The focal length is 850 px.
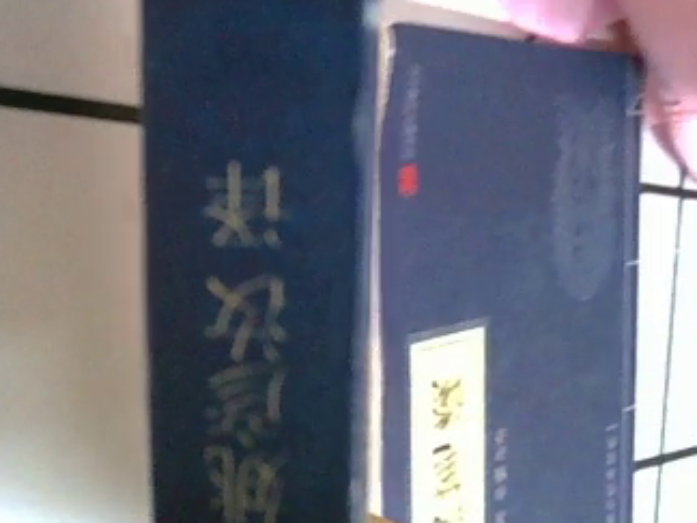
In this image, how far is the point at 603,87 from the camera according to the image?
10.73 inches

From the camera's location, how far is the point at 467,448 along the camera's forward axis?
9.57 inches

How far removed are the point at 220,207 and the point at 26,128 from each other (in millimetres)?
123

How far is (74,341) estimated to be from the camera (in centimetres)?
16.2

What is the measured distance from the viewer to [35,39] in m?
0.152

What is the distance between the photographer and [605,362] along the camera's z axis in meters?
0.289

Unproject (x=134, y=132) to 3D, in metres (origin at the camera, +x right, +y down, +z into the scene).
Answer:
(-0.043, -0.026, 0.168)

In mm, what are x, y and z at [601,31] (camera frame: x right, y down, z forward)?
(76, -70, 267)

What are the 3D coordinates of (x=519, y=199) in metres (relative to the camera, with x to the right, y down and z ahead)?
(0.048, -0.018, 0.250)

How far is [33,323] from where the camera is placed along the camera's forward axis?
0.156 metres

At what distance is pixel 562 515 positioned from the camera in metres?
0.279

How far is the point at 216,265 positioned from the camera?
0.142ft

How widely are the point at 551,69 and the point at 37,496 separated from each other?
0.182 metres

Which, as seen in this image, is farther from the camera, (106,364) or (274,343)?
(106,364)

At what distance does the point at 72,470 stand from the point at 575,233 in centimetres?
17.1

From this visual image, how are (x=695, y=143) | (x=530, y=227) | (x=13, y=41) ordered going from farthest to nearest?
(x=695, y=143) → (x=530, y=227) → (x=13, y=41)

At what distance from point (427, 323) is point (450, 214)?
2.9 cm

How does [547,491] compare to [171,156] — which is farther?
[547,491]

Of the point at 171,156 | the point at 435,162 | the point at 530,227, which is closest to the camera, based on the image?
the point at 171,156

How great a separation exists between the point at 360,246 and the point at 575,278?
0.240 metres

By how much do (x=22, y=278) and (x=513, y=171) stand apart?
14.4cm

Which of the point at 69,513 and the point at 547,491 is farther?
the point at 547,491

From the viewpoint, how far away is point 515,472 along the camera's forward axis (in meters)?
0.260
